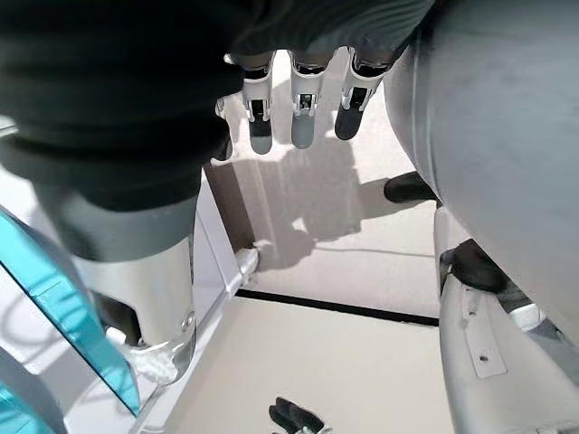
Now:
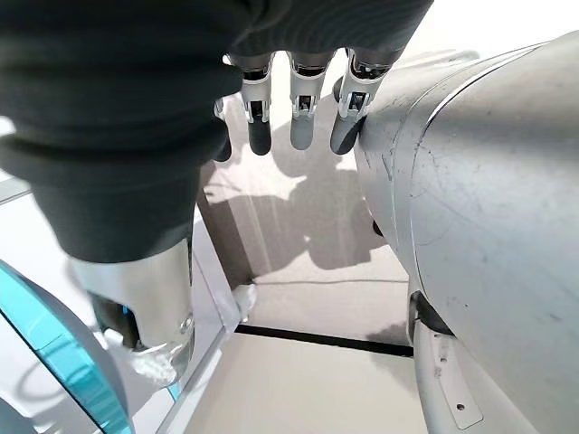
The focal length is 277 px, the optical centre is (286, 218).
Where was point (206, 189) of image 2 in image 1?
hidden
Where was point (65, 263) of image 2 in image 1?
hidden
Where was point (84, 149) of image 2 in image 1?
on the gripper
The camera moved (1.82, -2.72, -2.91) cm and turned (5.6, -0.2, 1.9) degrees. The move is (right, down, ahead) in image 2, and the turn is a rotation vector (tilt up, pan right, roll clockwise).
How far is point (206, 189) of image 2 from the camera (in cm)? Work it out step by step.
Same point in image 1: hidden, so can't triangulate
Estimated depth ~ 82.3 cm
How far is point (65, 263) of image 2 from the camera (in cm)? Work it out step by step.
Same point in image 1: hidden, so can't triangulate
Estimated depth ~ 40.0 cm
